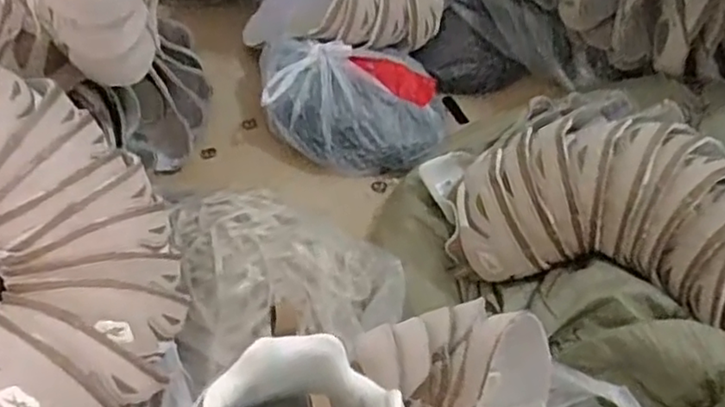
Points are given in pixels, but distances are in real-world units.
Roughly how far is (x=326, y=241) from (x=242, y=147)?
25.7 centimetres

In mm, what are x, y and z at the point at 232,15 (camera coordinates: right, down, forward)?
(-220, -318, 1121)

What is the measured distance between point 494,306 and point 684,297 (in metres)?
0.19

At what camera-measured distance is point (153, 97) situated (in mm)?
930

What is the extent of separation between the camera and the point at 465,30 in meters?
1.03

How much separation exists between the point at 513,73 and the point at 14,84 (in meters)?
0.70

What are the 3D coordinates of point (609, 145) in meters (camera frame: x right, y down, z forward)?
(0.254, -0.060, 0.679)

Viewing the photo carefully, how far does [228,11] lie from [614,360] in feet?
2.69

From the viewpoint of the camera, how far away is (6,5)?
2.420 ft

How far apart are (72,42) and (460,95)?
22.35 inches

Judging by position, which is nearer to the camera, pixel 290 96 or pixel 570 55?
pixel 290 96

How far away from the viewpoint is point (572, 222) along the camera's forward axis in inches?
27.26

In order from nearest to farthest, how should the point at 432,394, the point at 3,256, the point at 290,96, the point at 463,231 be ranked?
the point at 432,394
the point at 3,256
the point at 463,231
the point at 290,96

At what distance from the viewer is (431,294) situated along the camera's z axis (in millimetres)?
753

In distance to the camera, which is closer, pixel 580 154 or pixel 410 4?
pixel 580 154

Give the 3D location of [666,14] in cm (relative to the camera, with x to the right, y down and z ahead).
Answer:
(41.5, -25.8, 90.3)

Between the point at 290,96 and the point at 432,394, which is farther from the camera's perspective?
the point at 290,96

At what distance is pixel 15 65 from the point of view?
76.3 centimetres

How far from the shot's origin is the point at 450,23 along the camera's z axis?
1.03m

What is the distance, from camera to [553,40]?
3.422 ft

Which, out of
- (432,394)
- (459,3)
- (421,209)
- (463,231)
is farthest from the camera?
(459,3)

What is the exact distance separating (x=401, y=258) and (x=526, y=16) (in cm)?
48.0

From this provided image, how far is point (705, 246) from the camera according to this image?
2.138 feet
